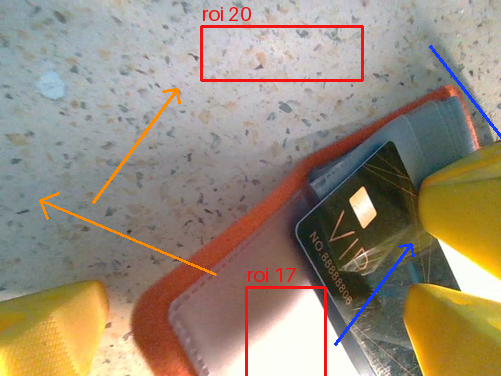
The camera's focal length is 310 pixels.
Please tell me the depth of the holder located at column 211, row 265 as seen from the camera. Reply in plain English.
The camera's distance to the holder located at column 211, row 265 comes out to 0.100 m.
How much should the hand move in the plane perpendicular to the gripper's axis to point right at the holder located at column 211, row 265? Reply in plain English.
In the plane normal to the approach direction, the tool must move to align with the holder located at column 211, row 265 by 0.014 m left and 0.004 m up.
